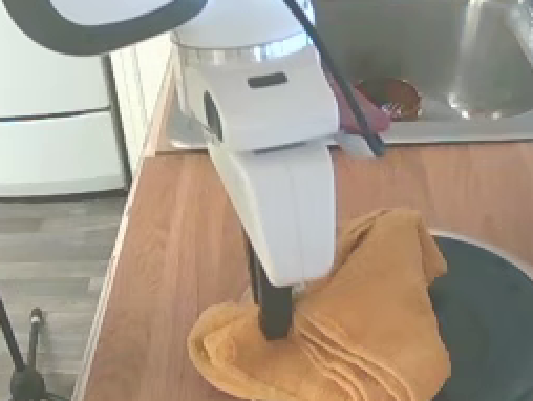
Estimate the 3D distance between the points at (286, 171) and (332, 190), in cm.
2.7
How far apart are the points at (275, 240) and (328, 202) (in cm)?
3.5
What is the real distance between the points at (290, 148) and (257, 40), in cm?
6.3
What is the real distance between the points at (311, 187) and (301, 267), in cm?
4.6
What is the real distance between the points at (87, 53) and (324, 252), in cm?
16.8
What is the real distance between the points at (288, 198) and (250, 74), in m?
0.073
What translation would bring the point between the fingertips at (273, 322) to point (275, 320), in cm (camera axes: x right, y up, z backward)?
0.1, 0.4, 1.0
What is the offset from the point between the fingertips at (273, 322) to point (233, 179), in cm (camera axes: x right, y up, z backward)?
-3.1, 10.4, 5.8
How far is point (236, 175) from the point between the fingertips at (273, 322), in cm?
13.1
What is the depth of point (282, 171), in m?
0.429
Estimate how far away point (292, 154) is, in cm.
43.3
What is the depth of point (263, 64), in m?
0.455
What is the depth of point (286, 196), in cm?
42.9
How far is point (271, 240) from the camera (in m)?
0.435
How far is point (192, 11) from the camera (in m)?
0.431
